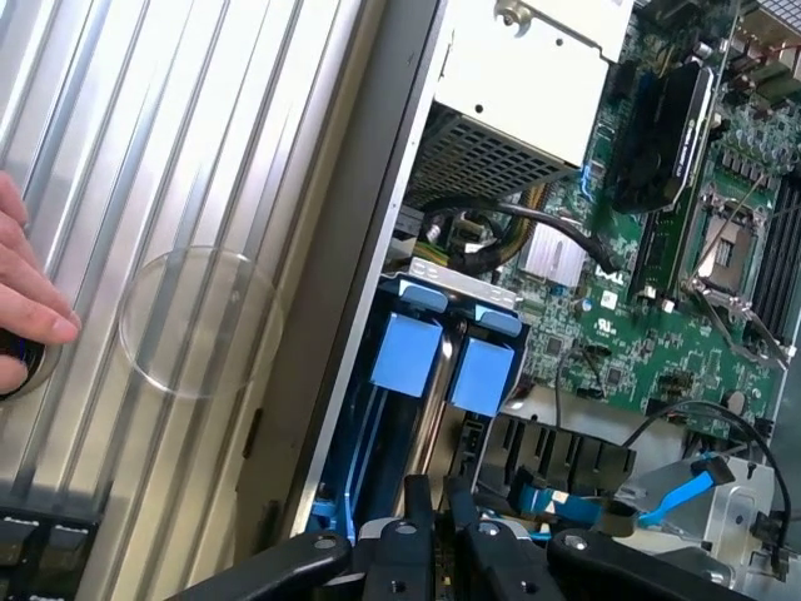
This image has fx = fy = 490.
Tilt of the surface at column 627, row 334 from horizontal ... 2 deg
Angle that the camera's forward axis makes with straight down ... 17 deg
